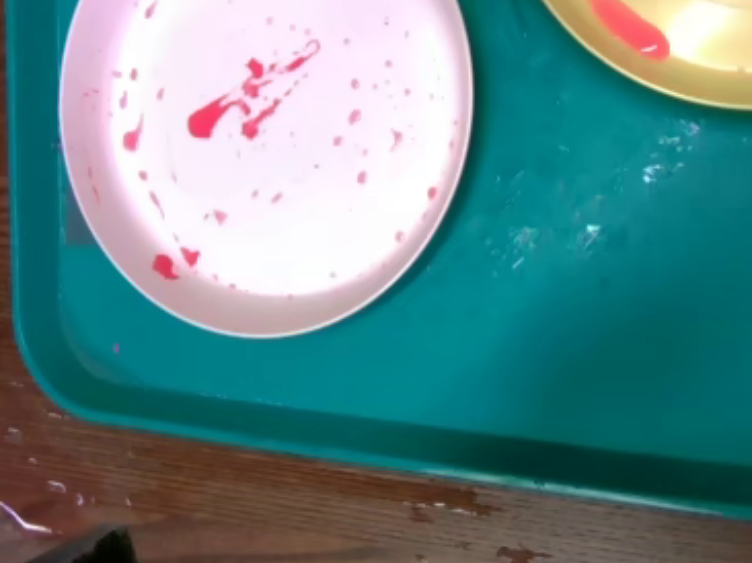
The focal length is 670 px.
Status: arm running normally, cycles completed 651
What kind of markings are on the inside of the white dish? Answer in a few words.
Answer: Red splatters and spots
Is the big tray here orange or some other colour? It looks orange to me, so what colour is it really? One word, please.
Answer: Teal
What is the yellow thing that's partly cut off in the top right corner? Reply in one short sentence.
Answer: It looks like a yellow plate or shallow bowl with a red smear on it.
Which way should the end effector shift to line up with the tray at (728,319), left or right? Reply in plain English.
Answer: Aligning the TCP with the tray at (728,319) requires a shift to the right.
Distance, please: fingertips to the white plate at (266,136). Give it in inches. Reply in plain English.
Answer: The distance from the fingertips to the white plate at (266,136) is 9.3 in.
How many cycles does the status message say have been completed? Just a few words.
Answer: 651 cycles
